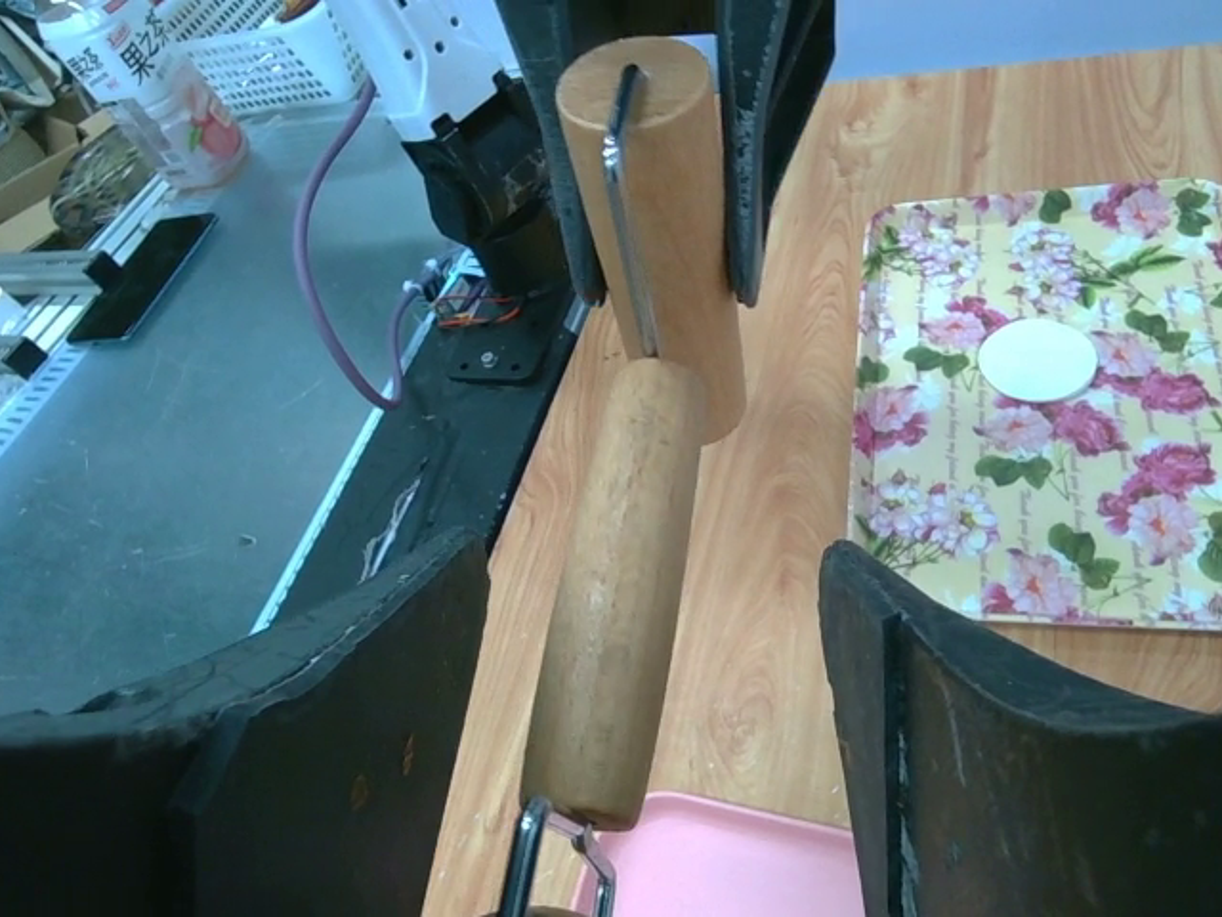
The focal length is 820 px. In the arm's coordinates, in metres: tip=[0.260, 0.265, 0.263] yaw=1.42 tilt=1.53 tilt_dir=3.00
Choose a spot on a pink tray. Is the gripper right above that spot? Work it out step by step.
Pink tray: pixel (716, 858)
Where the gripper would land: (650, 553)
Error right in the image ≈ -0.029 m (measured parallel to the ground, though from here the point appears right of the landing spot)
Error up in the image ≈ -0.001 m
Image right, in the arm's axes = (cos(yaw), sin(yaw)) = (cos(1.42), sin(1.42)) = (0.150, 0.989)
Image up, in the arm's axes = (-sin(yaw), cos(yaw)) = (-0.989, 0.150)
Move = error right * image right + error up * image up = -0.029 * (0.150, 0.989) + (-0.001) * (-0.989, 0.150) = (-0.003, -0.029) m
Target = tip + move = (0.260, 0.265) + (-0.003, -0.029) = (0.257, 0.236) m
Distance to move = sqrt((-0.003)^2 + (-0.029)^2) = 0.029 m
Lined up (within 0.02 m)? 0.029 >= 0.02, so no
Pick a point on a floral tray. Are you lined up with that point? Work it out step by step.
Floral tray: pixel (1133, 507)
Where the gripper would land: (650, 553)
Error right in the image ≈ 0.178 m
Error up in the image ≈ 0.143 m
Image right, in the arm's axes = (cos(yaw), sin(yaw)) = (cos(1.42), sin(1.42)) = (0.150, 0.989)
Image up, in the arm's axes = (-sin(yaw), cos(yaw)) = (-0.989, 0.150)
Move = error right * image right + error up * image up = 0.178 * (0.150, 0.989) + 0.143 * (-0.989, 0.150) = (-0.115, 0.197) m
Target = tip + move = (0.260, 0.265) + (-0.115, 0.197) = (0.145, 0.462) m
Distance to move = sqrt((-0.115)^2 + 0.197^2) = 0.228 m
Lined up (within 0.02 m)? 0.228 >= 0.02, so no
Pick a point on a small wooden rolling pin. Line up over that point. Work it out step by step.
Small wooden rolling pin: pixel (676, 400)
Where the gripper would land: (650, 553)
Error right in the image ≈ 0.006 m
Error up in the image ≈ 0.032 m
Image right, in the arm's axes = (cos(yaw), sin(yaw)) = (cos(1.42), sin(1.42)) = (0.150, 0.989)
Image up, in the arm's axes = (-sin(yaw), cos(yaw)) = (-0.989, 0.150)
Move = error right * image right + error up * image up = 0.006 * (0.150, 0.989) + 0.032 * (-0.989, 0.150) = (-0.031, 0.011) m
Target = tip + move = (0.260, 0.265) + (-0.031, 0.011) = (0.229, 0.276) m
Distance to move = sqrt((-0.031)^2 + 0.011^2) = 0.033 m
Already lined up (within 0.02 m)? 0.033 >= 0.02, so no
